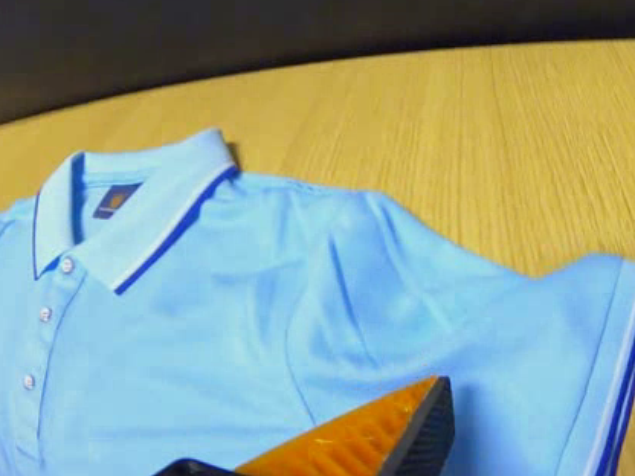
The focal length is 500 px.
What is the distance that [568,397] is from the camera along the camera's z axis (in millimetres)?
135

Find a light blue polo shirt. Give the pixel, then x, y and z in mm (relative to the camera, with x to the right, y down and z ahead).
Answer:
(241, 327), at (-34, 40, 197)

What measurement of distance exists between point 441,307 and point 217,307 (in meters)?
0.096

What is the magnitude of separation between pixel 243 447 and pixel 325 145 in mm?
188

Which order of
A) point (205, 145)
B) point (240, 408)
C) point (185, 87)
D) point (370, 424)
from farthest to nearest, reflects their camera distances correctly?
point (185, 87)
point (205, 145)
point (240, 408)
point (370, 424)

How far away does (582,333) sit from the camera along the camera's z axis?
0.146 m

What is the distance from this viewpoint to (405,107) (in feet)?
0.937

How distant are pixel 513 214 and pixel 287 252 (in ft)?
0.342

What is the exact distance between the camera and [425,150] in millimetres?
252

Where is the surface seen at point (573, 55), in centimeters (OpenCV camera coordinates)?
(16.8, -14.5, 28.1)

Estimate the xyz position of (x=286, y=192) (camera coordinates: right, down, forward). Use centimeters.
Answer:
(-1.6, -2.4, 24.9)

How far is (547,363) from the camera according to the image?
0.146m

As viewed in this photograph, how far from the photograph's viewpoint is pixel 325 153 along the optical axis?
0.276 metres

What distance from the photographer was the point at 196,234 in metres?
0.251

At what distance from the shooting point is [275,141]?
0.300 m

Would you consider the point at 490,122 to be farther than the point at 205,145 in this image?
No

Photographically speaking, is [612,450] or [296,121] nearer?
[612,450]

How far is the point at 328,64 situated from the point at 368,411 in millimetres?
296
